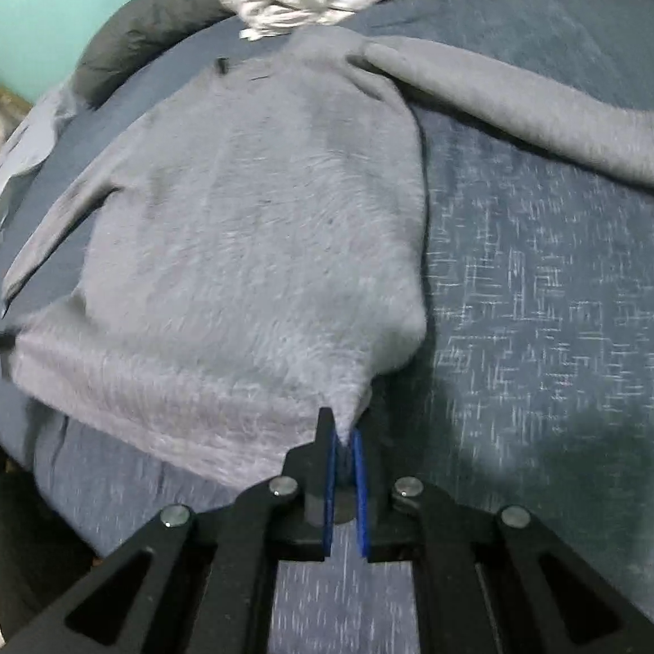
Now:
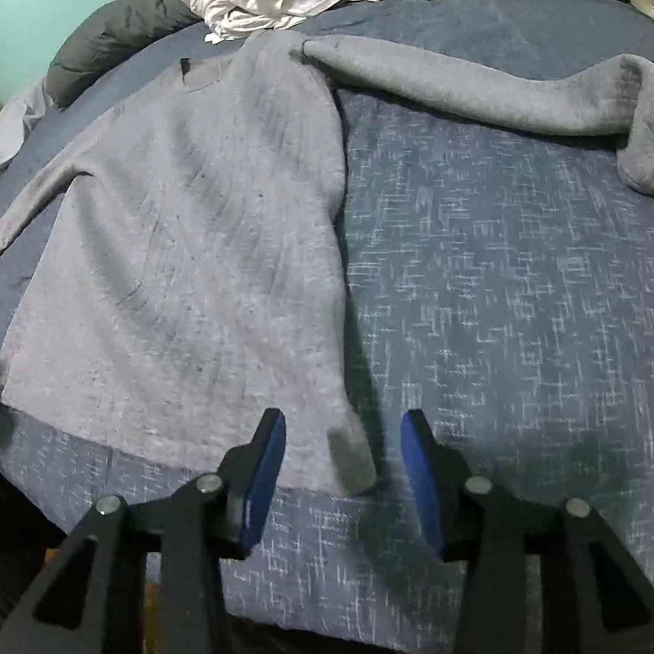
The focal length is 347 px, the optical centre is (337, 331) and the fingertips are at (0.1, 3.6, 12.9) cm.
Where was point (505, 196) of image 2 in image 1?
[601, 268]
